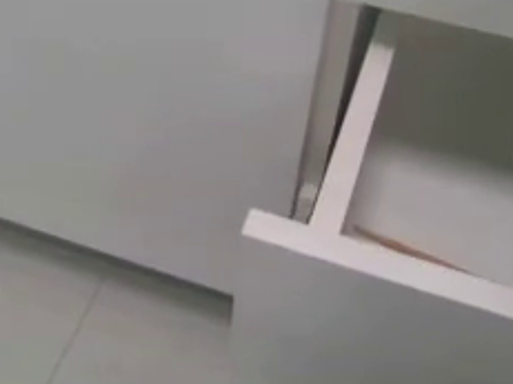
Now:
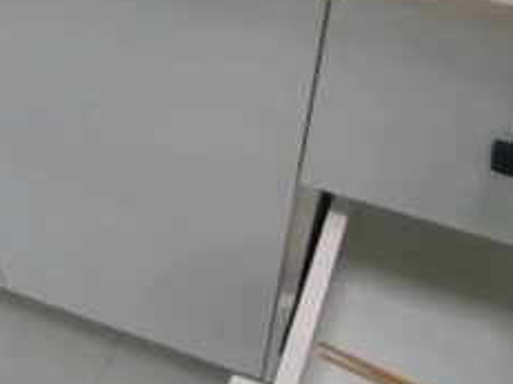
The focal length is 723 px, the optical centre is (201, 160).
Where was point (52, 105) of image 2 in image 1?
out of view
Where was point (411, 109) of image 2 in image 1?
out of view
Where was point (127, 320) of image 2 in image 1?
[117, 241]
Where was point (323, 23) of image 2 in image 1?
out of view
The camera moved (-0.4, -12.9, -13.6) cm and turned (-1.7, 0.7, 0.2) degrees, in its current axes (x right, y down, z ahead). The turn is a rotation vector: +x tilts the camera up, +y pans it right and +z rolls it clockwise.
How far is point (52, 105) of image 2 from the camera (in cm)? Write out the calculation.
In image 1: out of view, so can't triangulate
Depth ≈ 56.8 cm
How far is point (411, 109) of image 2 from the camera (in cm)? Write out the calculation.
In image 1: out of view, so can't triangulate
Depth ≈ 45.0 cm
